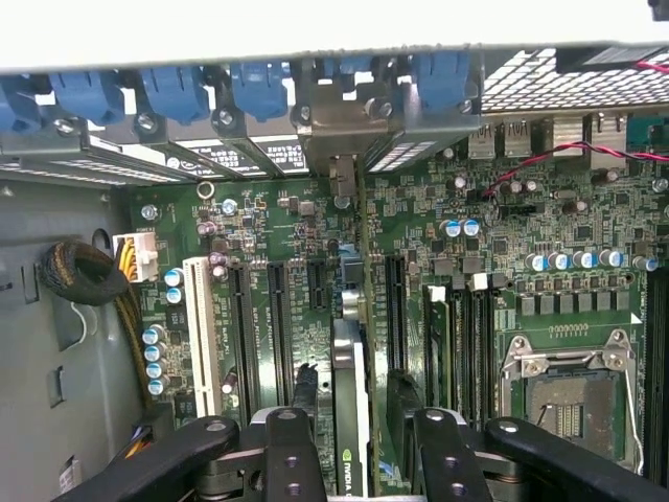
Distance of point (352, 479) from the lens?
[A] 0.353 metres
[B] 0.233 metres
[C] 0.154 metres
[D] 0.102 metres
C
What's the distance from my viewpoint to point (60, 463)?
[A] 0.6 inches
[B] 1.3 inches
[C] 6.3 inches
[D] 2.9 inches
C
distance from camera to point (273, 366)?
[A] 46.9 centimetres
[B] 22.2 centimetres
B
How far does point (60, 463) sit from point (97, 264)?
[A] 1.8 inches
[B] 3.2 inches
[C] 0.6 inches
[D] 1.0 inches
B
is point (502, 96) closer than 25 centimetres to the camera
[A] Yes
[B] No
A
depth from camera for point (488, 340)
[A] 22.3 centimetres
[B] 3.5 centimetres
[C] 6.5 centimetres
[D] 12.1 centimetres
A
